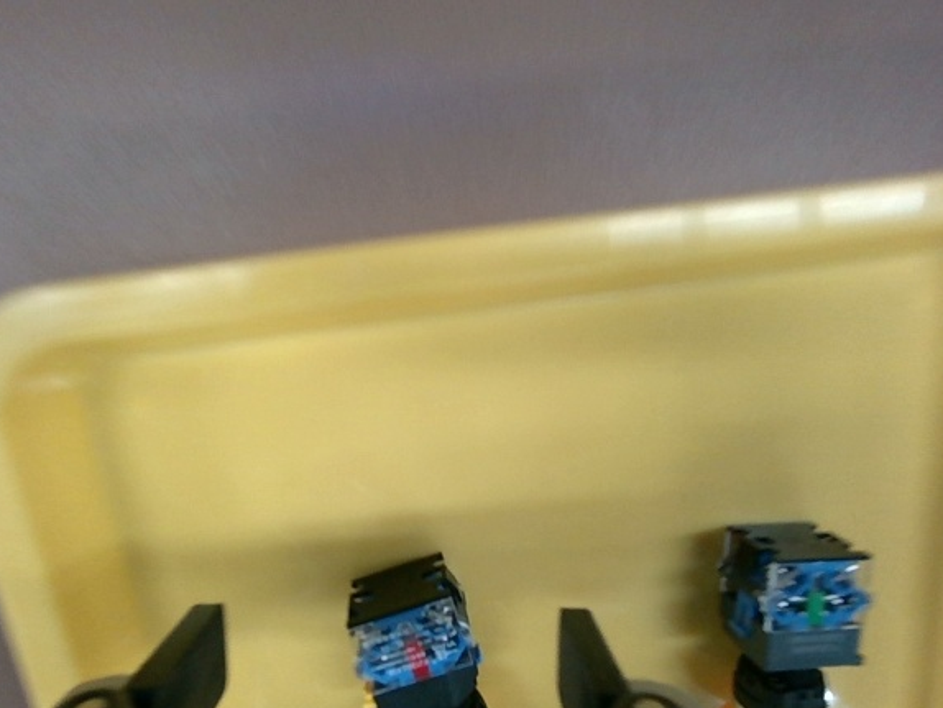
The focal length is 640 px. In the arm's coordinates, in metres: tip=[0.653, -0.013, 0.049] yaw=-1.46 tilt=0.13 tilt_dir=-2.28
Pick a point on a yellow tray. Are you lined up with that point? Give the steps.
Yellow tray: at (546, 403)
Going straight down, the gripper lands at: (392, 544)
Offset right in the picture ~ 0.051 m
Offset up in the picture ~ 0.048 m
Picture right, in the arm's axes = (cos(yaw), sin(yaw)) = (cos(-1.46), sin(-1.46)) = (0.111, -0.994)
Picture up, in the arm's axes = (-sin(yaw), cos(yaw)) = (0.994, 0.111)
Move = offset right * picture right + offset up * picture up = 0.051 * (0.111, -0.994) + 0.048 * (0.994, 0.111) = (0.053, -0.045) m
Target = tip + move = (0.653, -0.013) + (0.053, -0.045) = (0.706, -0.058) m
Length of the move = sqrt(0.053**2 + (-0.045)**2) = 0.070 m
Lined up (within 0.02 m)? 0.070 >= 0.02, so no
